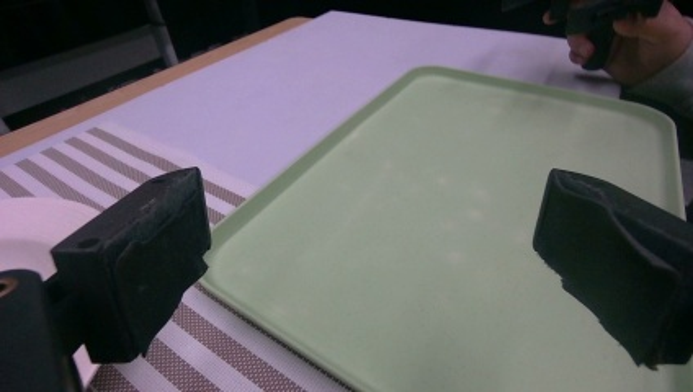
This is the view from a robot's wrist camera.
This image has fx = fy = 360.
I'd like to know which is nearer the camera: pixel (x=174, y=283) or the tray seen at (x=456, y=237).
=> Pixel (x=174, y=283).
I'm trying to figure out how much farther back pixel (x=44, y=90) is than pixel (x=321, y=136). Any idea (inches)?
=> 42.3 in.
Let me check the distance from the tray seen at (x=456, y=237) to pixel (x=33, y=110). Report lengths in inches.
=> 69.6 in.
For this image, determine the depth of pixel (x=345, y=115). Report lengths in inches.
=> 15.2 in.
